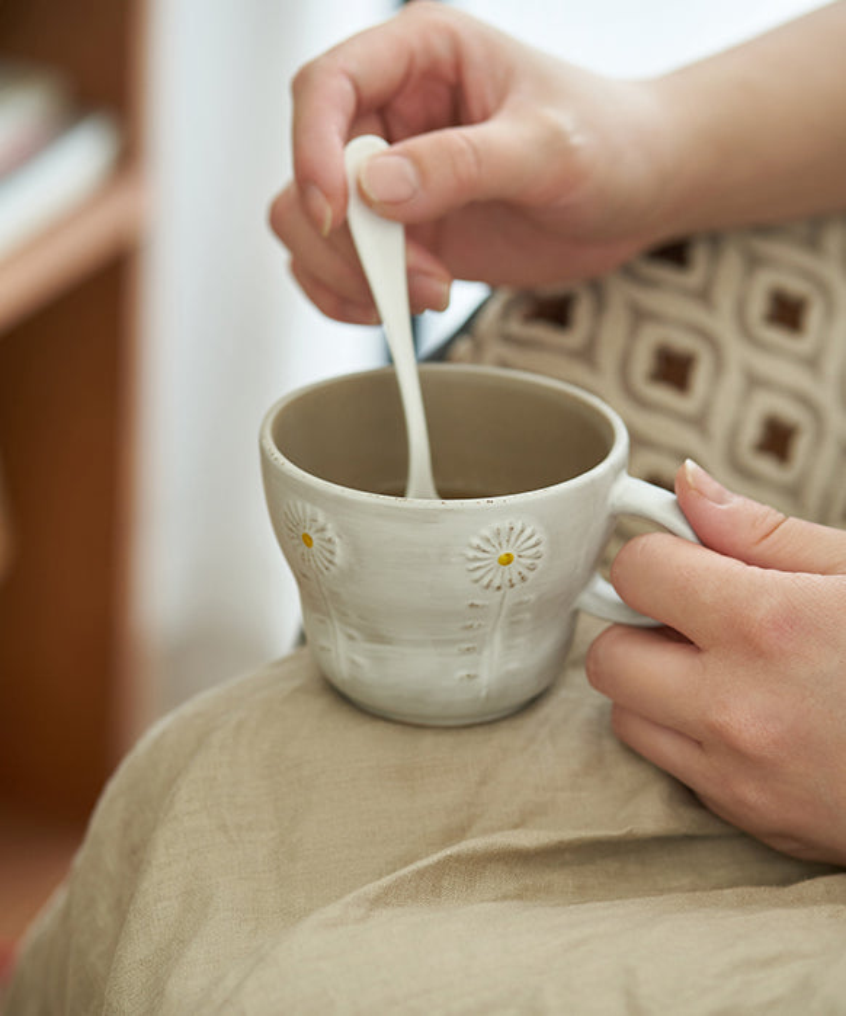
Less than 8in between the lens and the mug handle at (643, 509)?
No
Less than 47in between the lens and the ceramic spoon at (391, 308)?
Yes
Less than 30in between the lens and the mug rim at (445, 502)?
Yes
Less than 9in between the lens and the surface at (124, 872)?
No
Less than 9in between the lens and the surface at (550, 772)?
No
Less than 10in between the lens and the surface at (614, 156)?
No
